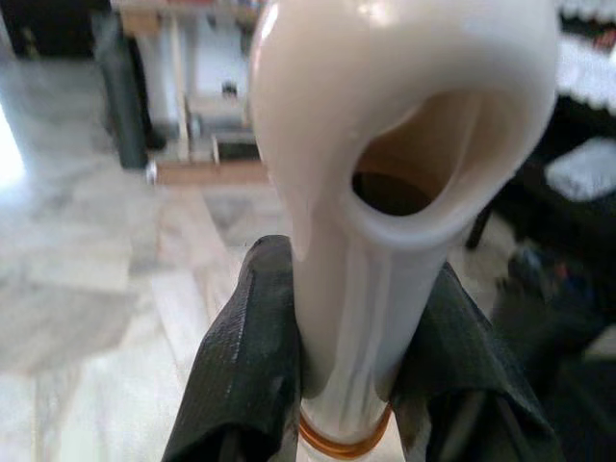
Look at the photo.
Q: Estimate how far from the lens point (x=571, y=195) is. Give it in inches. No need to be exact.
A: It's roughly 43in from the lens.
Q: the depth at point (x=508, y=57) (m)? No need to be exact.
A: It's 0.05m away.
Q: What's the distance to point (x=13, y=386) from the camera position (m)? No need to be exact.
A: That's 0.89m.
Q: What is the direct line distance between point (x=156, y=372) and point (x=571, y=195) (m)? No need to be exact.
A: Around 1.19m, point to point.
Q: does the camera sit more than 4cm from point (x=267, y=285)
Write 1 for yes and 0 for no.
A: 1
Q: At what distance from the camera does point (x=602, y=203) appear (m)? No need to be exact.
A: Point (x=602, y=203) sits about 1.01m away.
